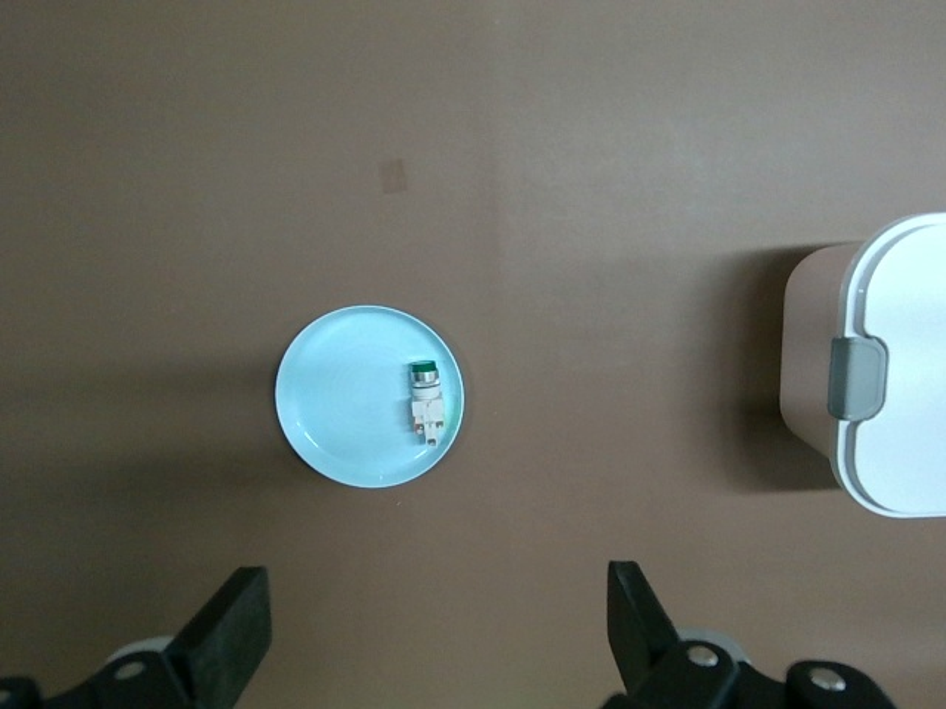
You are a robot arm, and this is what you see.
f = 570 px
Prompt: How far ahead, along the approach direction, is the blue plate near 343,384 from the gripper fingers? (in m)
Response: Close to 0.408 meters.

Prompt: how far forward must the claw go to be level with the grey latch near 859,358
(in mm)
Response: 268 millimeters from the fingertips.

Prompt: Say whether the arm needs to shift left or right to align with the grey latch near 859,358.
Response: The grey latch near 859,358? right.

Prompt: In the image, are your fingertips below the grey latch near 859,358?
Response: Yes.

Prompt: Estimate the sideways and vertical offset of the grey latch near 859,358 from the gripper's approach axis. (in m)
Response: Move 0.297 meters to the right and 0.041 meters up.

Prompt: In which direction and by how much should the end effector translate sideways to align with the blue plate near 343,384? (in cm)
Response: Should be 12.4 centimeters to the left.

